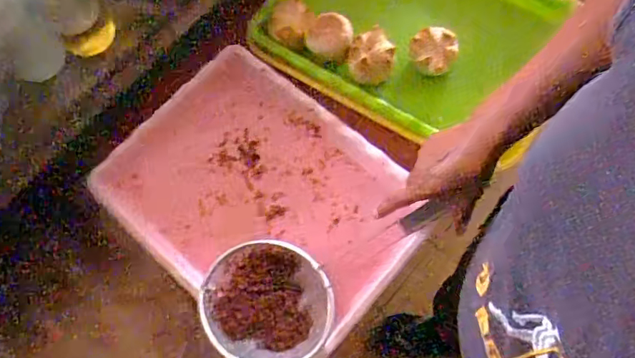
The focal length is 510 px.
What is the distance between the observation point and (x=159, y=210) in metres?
0.648

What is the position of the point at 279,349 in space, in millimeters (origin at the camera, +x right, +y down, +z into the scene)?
(-42, 186, 556)

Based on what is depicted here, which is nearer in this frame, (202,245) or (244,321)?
(244,321)

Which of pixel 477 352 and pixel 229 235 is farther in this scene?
pixel 229 235

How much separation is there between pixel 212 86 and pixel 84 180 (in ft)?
0.668

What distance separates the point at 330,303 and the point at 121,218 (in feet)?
0.919

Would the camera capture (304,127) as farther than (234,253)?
Yes

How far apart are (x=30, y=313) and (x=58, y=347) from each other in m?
0.052

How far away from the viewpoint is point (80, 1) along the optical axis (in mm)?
618

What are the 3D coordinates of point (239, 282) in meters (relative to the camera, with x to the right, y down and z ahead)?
(-0.090, 0.119, 0.589)

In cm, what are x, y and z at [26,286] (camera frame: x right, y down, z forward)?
(-33.5, 12.3, 58.8)

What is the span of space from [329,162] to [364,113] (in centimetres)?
7.8

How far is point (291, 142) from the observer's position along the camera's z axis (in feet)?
2.208

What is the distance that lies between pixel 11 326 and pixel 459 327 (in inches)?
20.23

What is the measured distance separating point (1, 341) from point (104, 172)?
0.736ft

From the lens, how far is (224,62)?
2.280 feet

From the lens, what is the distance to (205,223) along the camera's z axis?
64.5 centimetres

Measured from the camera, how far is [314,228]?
631 millimetres

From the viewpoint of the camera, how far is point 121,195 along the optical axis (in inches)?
25.29

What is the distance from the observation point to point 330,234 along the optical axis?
0.625 metres

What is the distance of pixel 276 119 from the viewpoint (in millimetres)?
680
